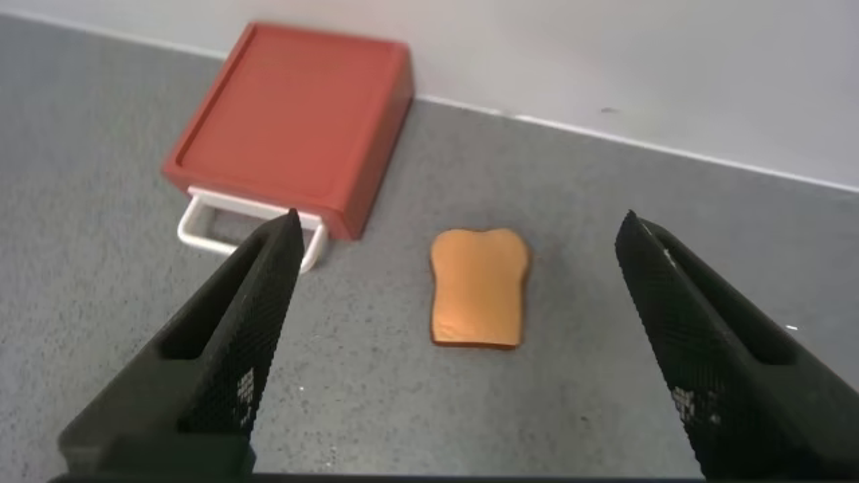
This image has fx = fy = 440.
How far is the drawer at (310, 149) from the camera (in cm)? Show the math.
Real size ~ 20.4 cm
Opposite edges: (199, 108), (383, 176)
Apparent size = sqrt((383 - 199)**2 + (176 - 108)**2) = 196 px
Depth = focal length * real size / apparent size = 440 * 20.4 / 196 = 45.8 cm
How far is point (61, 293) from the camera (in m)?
0.468
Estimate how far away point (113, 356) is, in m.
0.435
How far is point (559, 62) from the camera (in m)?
0.433
